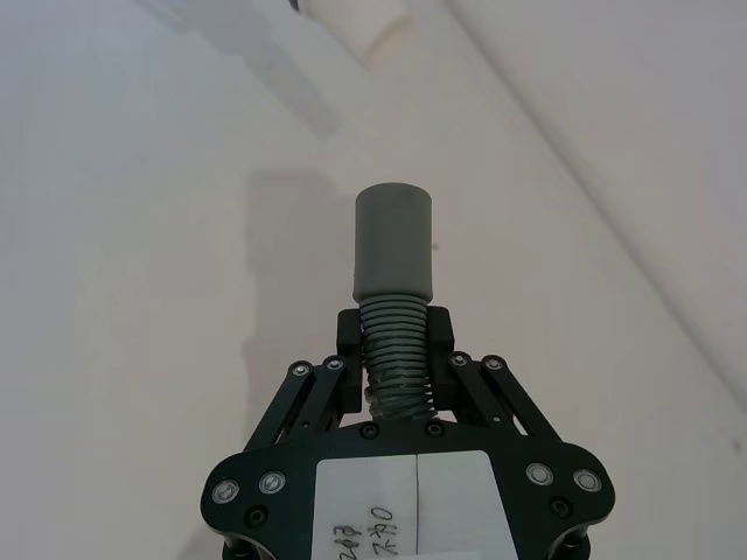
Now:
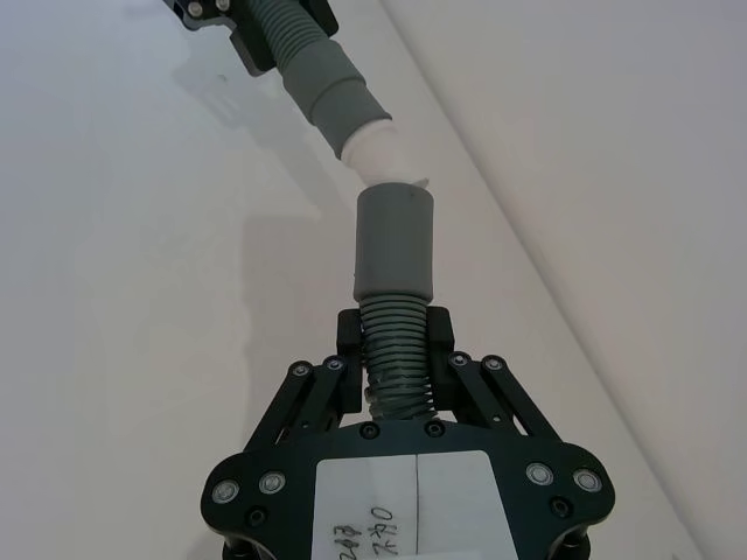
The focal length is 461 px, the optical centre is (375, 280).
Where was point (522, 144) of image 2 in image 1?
out of view
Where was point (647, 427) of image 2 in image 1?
[710, 284]
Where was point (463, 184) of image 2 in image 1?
[461, 31]
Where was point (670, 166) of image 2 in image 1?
out of view
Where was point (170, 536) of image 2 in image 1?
[172, 474]
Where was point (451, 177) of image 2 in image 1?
[444, 24]
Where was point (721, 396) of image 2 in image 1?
out of view
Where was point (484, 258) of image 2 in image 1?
[498, 114]
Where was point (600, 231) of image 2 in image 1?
[636, 60]
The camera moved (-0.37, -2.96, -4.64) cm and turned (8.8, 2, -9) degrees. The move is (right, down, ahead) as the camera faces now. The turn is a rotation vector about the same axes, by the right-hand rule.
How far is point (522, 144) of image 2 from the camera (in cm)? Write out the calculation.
Match in image 1: out of view, so can't triangulate
Depth by eye ≈ 39.6 cm
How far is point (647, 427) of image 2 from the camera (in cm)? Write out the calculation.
Match in image 1: (710, 284)
Lens distortion: small
Without the rotation = (710, 284) rotated by (-8.8, -2, 9) degrees = (683, 406)
Shift in x = 683 − 647 = 36 px
Pixels from centre = 683 − 375 = 308 px
Depth = (focal length × move right − pixels from centre × move ahead) ÷ shift = (461 × (-0.37) − 308 × (-4.64)) ÷ 36 = (-170.57 − (-1429.12)) ÷ 36 = 1258.55 ÷ 36 = 35.0 cm
